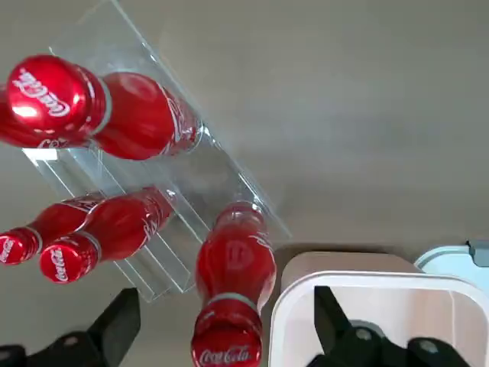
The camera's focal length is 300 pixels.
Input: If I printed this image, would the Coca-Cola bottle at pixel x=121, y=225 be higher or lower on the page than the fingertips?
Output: Higher.
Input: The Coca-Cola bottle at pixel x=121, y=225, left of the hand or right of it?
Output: Left.
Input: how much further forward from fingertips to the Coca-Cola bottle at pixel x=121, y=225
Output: 72 mm.
